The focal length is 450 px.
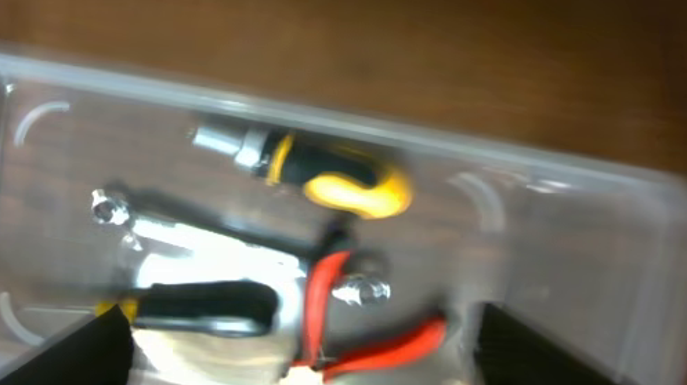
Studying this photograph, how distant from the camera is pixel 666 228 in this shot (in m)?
0.258

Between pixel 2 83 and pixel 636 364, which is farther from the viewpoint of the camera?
pixel 636 364

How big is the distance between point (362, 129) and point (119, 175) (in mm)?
139

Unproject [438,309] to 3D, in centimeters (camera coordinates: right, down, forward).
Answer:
(5.3, 6.6, 26.1)

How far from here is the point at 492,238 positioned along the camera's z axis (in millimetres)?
256

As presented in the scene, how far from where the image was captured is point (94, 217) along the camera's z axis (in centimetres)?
24.5

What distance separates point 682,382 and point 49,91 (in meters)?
0.391

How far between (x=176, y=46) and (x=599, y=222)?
249mm

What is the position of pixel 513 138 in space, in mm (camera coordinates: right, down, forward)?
(90, -29, 247)

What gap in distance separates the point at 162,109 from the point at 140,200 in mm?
53

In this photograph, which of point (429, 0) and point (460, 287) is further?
point (460, 287)

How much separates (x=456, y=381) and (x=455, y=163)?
12.7cm

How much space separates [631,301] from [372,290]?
14.2 centimetres

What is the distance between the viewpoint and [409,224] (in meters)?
0.253

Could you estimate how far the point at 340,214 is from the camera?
250 mm

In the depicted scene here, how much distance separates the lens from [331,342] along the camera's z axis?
0.263 meters

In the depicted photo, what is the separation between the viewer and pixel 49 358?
6.6cm

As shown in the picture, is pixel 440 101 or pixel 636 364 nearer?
pixel 440 101

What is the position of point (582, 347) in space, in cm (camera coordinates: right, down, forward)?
(13.4, 8.7, 26.8)

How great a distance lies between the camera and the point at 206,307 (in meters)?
0.249

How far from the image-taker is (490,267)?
10.17 inches
